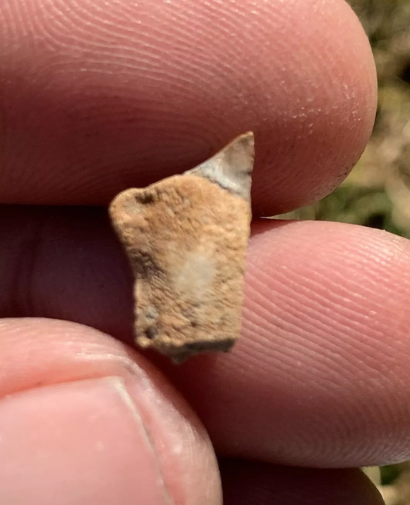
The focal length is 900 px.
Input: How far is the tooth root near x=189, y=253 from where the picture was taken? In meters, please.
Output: 0.058
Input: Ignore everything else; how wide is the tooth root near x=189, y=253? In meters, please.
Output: 0.008
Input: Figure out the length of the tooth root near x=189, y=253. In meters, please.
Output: 0.015
